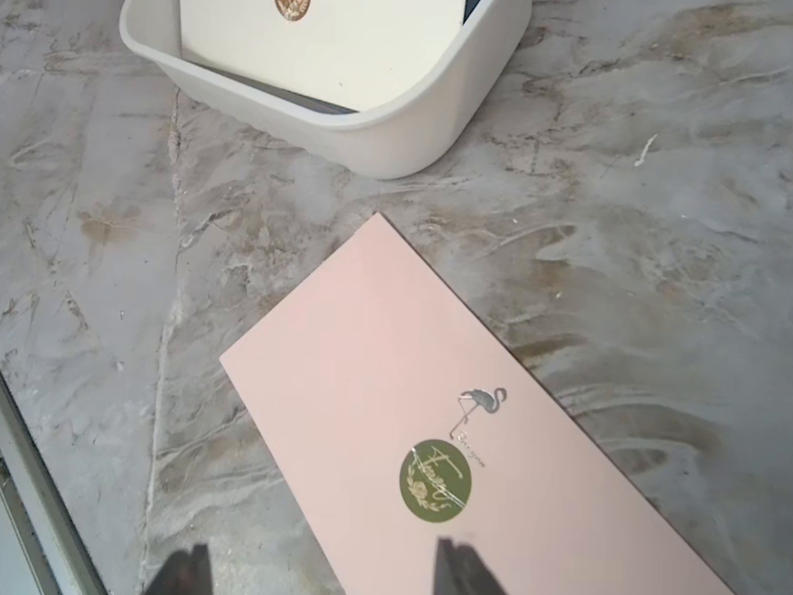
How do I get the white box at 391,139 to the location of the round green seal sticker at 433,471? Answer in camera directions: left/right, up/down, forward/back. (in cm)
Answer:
right: 1.3 cm, down: 13.1 cm, back: 3.3 cm
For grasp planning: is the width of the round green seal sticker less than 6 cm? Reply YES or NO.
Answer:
YES
